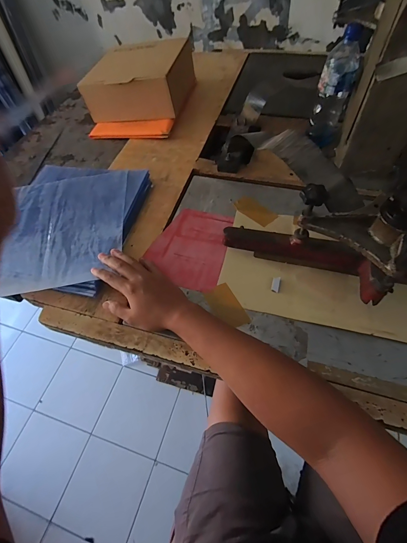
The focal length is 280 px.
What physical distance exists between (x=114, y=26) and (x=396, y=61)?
174.4 centimetres

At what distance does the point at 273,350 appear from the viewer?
1.214ft

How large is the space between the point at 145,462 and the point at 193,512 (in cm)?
74.0

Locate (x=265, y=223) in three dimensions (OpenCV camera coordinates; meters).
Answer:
(0.128, -0.098, 0.571)

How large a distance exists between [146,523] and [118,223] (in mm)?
1136

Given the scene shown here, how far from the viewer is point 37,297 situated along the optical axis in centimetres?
51.2

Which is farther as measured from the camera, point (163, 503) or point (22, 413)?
point (22, 413)

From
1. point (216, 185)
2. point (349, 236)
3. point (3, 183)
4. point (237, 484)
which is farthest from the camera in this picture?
point (216, 185)

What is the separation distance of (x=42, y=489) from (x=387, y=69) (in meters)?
1.637

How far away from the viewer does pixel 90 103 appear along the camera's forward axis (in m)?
0.777

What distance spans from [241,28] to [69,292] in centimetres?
159.5

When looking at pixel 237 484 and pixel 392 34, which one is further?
pixel 237 484

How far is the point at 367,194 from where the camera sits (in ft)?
1.967

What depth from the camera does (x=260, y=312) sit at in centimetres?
46.1

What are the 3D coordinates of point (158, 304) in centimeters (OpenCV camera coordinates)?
(-7.0, 5.1, 42.4)

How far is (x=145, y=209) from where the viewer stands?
2.011 feet

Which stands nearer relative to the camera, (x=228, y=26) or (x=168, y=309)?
(x=168, y=309)

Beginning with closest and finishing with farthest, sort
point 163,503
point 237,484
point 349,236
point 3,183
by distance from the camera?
point 3,183, point 349,236, point 237,484, point 163,503

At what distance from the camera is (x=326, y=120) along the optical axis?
0.681 metres

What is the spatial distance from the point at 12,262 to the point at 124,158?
0.380m

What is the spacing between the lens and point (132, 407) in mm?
1235

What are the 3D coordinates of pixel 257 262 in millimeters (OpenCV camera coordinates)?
(100, -17, 513)

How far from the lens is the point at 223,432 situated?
0.582m
